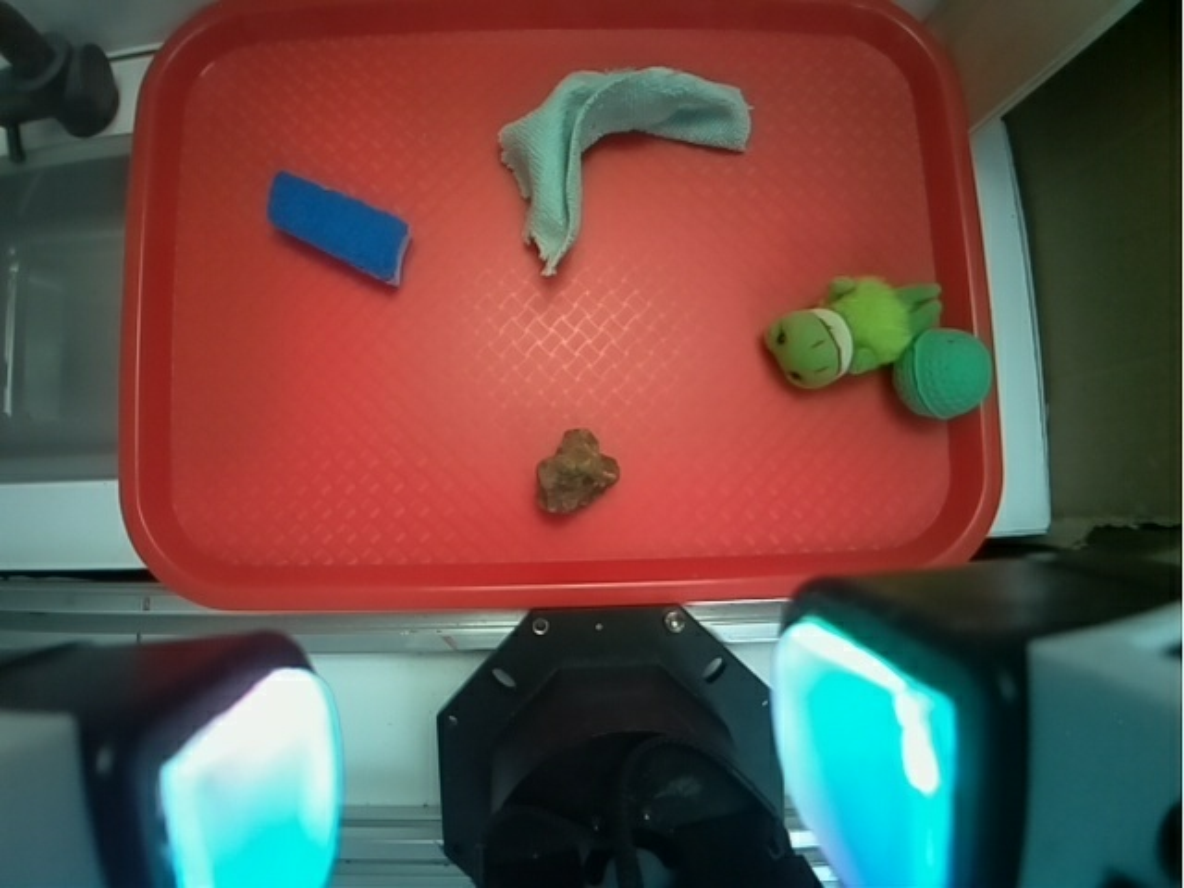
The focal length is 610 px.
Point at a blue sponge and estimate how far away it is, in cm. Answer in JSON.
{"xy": [337, 226], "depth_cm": 26.6}
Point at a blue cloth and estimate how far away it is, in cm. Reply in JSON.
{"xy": [602, 128], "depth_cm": 26.9}
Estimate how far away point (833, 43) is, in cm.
29.2
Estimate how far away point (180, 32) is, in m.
0.272
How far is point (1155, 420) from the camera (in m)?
0.236
